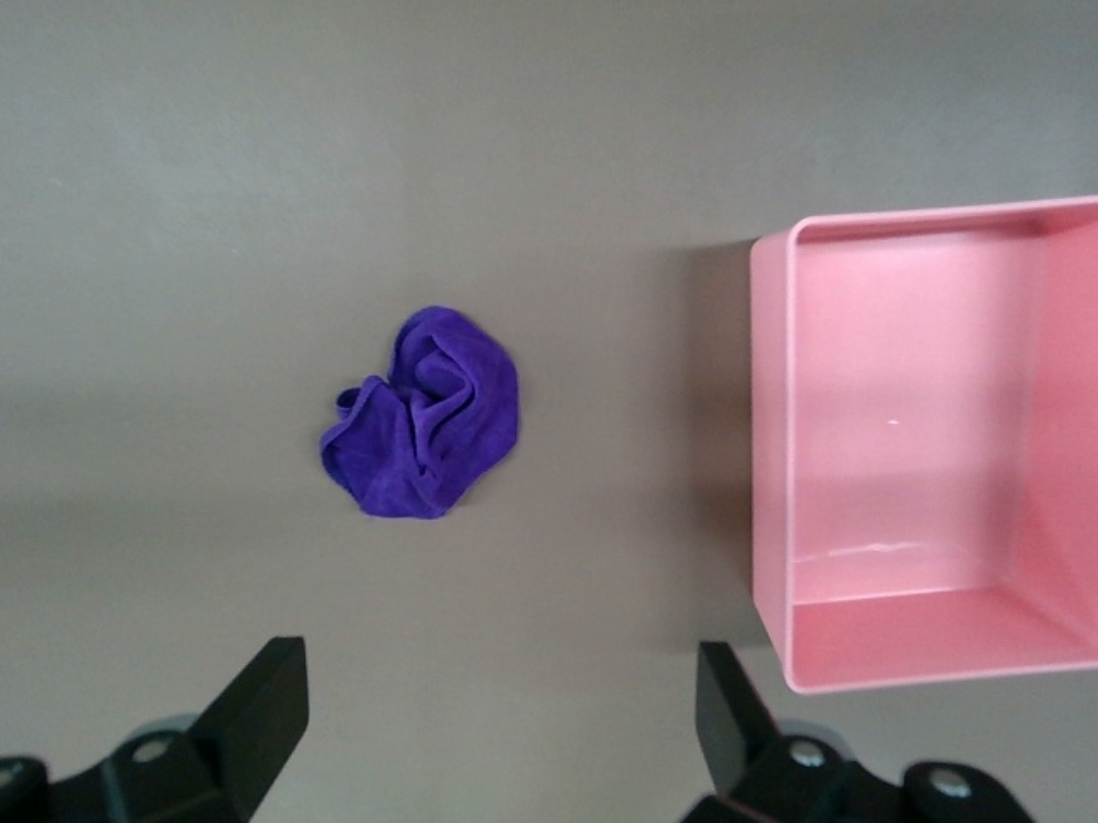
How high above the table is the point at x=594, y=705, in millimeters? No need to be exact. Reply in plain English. The point at x=594, y=705 is 0 mm above the table.
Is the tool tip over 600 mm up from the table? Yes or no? no
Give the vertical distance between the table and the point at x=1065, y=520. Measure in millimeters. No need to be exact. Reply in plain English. Relative to the table, the height of the point at x=1065, y=520 is 50 mm.
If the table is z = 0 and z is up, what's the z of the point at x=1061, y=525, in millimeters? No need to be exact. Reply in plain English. The point at x=1061, y=525 is 47 mm above the table.
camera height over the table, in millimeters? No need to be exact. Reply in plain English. The camera is 497 mm above the table.
